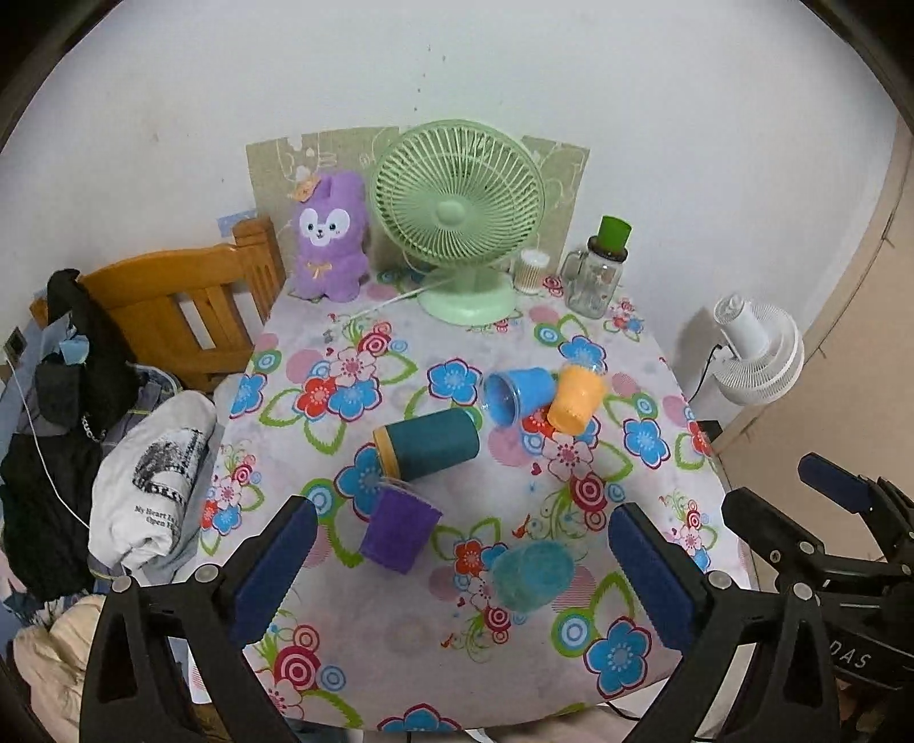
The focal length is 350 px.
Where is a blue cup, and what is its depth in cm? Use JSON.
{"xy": [515, 393], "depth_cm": 39.8}
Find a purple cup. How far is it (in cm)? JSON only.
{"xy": [401, 524], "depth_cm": 30.5}
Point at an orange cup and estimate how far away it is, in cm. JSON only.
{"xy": [582, 388], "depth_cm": 42.4}
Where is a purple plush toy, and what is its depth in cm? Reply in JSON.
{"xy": [331, 223], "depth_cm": 49.0}
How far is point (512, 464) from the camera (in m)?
0.420
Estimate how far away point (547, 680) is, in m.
0.264
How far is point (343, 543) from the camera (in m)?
0.342
